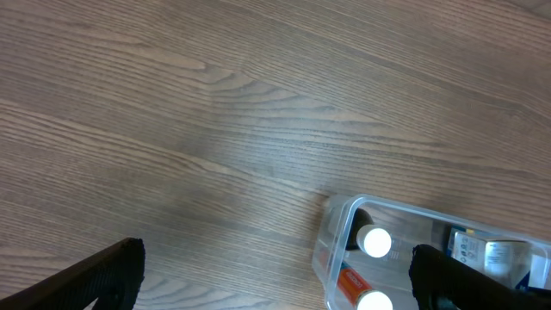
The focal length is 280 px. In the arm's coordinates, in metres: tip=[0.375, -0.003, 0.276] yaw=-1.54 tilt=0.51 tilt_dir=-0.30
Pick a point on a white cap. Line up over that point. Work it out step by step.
White cap: at (374, 239)
Going straight down, the gripper lands at: (237, 186)
Offset right in the picture ≈ 0.132 m
Offset up in the picture ≈ -0.044 m
Picture right, in the arm's axes = (cos(yaw), sin(yaw)) = (cos(-1.54), sin(-1.54)) = (0.031, -1.000)
Picture up, in the arm's axes = (-sin(yaw), cos(yaw)) = (1.000, 0.031)
Move = offset right · picture right + offset up · picture up = 0.132 · (0.031, -1.000) + (-0.044) · (1.000, 0.031) = (-0.040, -0.133) m
Goal = tip + move = (0.375, -0.003) + (-0.040, -0.133) = (0.335, -0.136) m
Distance to move = √((-0.040)² + (-0.133)²) = 0.139 m
Lined up to begin with (within 0.02 m)? 0.139 ≥ 0.02, so no
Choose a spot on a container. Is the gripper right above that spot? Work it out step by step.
Container: at (416, 225)
Going straight down, the gripper lands at: (237, 186)
Offset right in the picture ≈ 0.266 m
Offset up in the picture ≈ -0.058 m
Picture right, in the arm's axes = (cos(yaw), sin(yaw)) = (cos(-1.54), sin(-1.54)) = (0.031, -1.000)
Picture up, in the arm's axes = (-sin(yaw), cos(yaw)) = (1.000, 0.031)
Move = offset right · picture right + offset up · picture up = 0.266 · (0.031, -1.000) + (-0.058) · (1.000, 0.031) = (-0.050, -0.268) m
Goal = tip + move = (0.375, -0.003) + (-0.050, -0.268) = (0.325, -0.271) m
Distance to move = √((-0.050)² + (-0.268)²) = 0.273 m
Lined up (within 0.02 m)? 0.273 ≥ 0.02, so no
